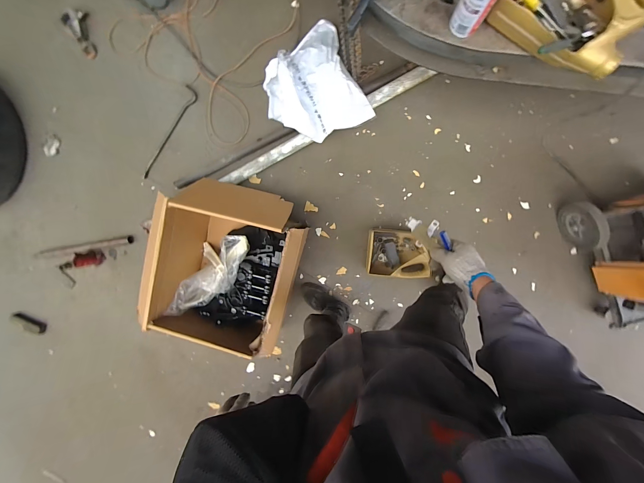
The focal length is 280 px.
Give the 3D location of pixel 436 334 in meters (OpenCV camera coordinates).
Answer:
(0.229, 0.186, 0.552)

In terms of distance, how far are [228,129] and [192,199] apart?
18.30 inches

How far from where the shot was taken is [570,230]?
3.717 ft

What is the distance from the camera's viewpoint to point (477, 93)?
1167mm

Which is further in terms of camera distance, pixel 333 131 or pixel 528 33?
pixel 333 131

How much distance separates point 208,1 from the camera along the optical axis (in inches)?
49.43

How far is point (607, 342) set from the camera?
3.724 ft

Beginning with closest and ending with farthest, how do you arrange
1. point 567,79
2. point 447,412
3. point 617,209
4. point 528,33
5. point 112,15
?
point 447,412, point 528,33, point 567,79, point 617,209, point 112,15

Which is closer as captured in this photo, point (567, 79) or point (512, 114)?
point (567, 79)

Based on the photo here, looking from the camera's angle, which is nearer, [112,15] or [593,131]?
[593,131]

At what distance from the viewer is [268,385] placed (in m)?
1.409

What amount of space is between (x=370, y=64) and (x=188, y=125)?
0.885 meters

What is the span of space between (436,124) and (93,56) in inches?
67.83

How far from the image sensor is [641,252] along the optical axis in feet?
3.461

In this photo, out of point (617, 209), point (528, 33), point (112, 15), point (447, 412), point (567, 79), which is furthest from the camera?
point (112, 15)

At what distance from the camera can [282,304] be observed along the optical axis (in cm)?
111.6

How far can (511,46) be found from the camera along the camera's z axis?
65.4 centimetres

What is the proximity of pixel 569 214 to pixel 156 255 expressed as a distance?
1631mm

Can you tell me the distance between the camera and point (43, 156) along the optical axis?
4.678 feet

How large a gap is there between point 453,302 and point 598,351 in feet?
2.999

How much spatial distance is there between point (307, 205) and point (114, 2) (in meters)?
1.354

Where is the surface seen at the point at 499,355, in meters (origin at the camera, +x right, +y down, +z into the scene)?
(0.256, 0.164, 0.399)

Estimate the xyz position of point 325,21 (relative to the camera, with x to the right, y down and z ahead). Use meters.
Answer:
(0.016, -0.941, 1.185)
